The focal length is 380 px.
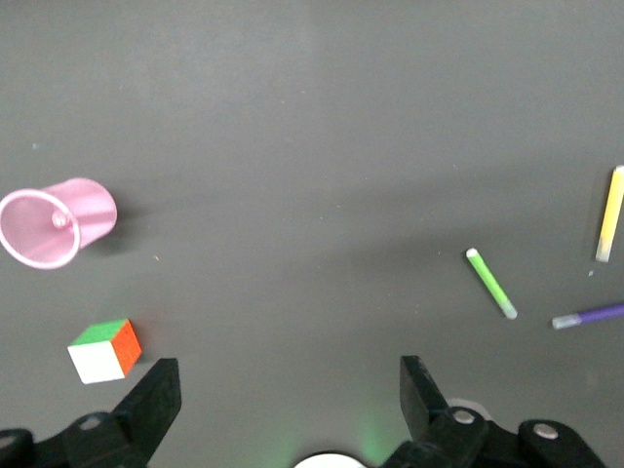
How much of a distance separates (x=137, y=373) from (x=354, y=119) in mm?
505

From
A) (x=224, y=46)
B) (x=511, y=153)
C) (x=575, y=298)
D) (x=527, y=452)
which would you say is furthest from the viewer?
(x=575, y=298)

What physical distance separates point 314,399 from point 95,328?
354 mm

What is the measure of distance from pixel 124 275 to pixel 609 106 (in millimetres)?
686

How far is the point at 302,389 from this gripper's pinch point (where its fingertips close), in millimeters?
475

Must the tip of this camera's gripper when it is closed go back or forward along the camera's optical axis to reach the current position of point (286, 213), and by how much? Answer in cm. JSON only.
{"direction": "forward", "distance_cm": 34.8}

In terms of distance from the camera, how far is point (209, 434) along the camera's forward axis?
0.632m

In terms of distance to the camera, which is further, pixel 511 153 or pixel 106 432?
pixel 511 153

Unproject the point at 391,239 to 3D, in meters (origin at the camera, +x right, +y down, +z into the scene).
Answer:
(0.106, 0.002, 0.526)

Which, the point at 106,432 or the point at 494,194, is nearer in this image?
the point at 106,432

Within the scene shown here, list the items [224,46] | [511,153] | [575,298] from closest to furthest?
[224,46] → [511,153] → [575,298]

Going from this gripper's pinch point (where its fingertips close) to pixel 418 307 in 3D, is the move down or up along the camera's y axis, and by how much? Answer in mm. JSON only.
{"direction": "down", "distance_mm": 41}

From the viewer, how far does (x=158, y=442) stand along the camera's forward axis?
13.0cm

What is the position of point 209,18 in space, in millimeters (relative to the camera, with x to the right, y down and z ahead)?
(-124, -257, 438)

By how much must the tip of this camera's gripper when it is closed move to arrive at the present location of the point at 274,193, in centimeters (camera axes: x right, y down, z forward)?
(-4.4, -12.2, 33.9)

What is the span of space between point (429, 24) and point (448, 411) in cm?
46.0

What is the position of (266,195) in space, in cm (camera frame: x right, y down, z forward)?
(-6.4, -5.7, 50.5)

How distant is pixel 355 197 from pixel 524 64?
0.853ft

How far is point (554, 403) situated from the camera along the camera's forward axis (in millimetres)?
618

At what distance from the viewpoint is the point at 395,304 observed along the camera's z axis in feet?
1.829

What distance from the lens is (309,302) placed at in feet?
1.821

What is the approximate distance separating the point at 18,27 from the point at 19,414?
0.579 metres

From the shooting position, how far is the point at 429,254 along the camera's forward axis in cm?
53.3

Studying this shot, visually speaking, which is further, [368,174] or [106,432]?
[368,174]

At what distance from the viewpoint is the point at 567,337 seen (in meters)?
0.579

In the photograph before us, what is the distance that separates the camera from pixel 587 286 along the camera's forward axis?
0.552 m

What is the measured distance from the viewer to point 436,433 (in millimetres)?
99
